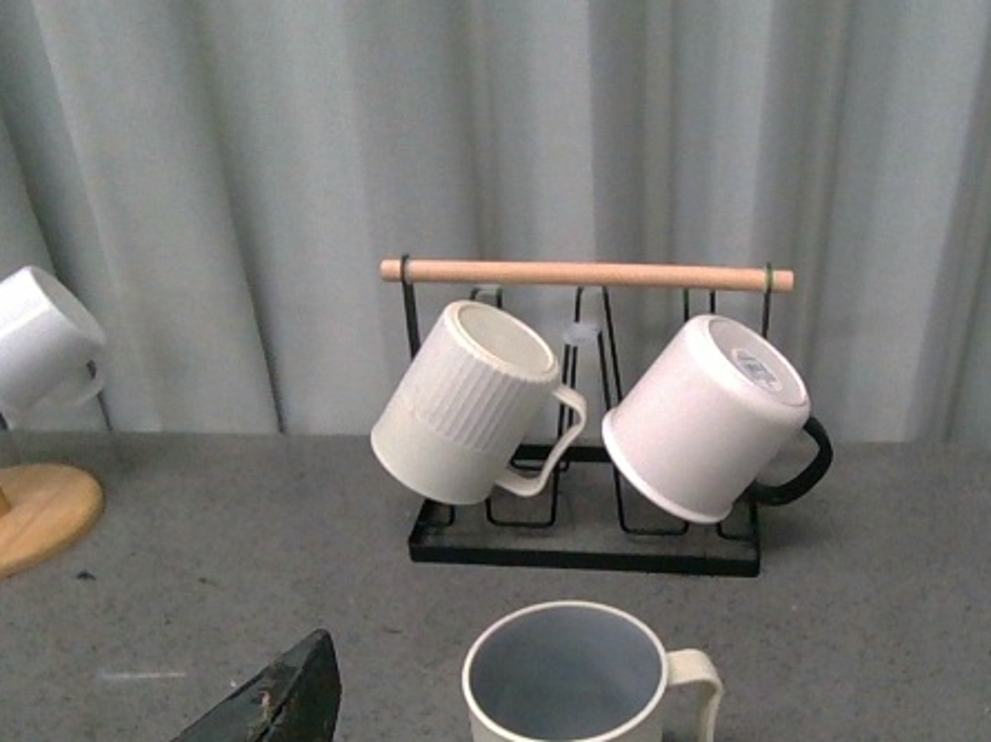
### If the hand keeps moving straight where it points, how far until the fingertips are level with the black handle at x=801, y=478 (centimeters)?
About 37.9 cm.

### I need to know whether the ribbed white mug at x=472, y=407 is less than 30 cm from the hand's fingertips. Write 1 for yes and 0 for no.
0

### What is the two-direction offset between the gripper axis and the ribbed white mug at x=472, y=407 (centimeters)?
The gripper should go 8.7 cm to the left and 15.5 cm down.

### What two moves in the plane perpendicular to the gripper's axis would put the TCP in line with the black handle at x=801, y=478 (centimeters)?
Aligning the claw with the black handle at x=801, y=478 in the gripper frame takes 10.4 cm to the right and 21.0 cm down.

